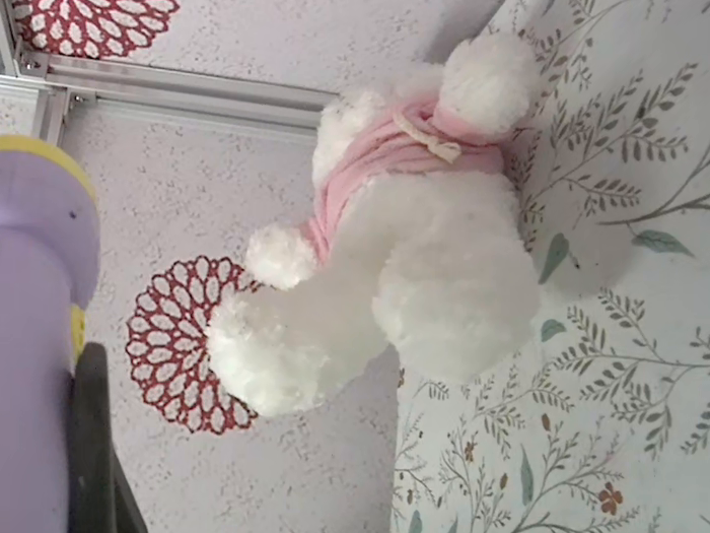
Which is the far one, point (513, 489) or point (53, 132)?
Point (53, 132)

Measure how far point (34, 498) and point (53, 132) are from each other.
64.3 cm

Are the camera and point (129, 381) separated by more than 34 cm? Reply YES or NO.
YES

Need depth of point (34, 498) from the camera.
9.4 cm

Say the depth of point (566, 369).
42.4 cm

